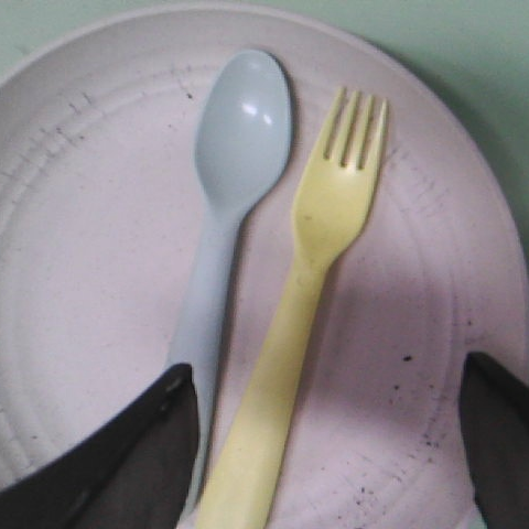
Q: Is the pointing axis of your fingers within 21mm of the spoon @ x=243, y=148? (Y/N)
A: N
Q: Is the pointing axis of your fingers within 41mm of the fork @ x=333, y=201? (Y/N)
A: Y
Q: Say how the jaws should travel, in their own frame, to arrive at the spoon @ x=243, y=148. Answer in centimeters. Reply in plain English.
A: Measured from the fingertips in the end effector's frame, the spoon @ x=243, y=148 lies 3.1cm to the left, 4.0cm up and 8.3cm forward.
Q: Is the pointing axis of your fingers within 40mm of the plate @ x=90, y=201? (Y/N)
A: N
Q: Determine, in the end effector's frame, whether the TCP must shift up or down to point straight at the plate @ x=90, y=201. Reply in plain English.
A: To aim directly at the plate @ x=90, y=201, the end effector must shift, in its own frame, up.
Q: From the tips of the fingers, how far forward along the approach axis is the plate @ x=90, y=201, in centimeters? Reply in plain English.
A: The approach-axis offset between the TCP and the plate @ x=90, y=201 is 8.6cm.
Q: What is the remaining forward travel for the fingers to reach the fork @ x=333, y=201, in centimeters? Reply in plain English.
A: The fork @ x=333, y=201 lies ahead of the gripper tips, along the gripper axis, by 7.8cm.
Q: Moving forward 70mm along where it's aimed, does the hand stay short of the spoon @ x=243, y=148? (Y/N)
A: Y
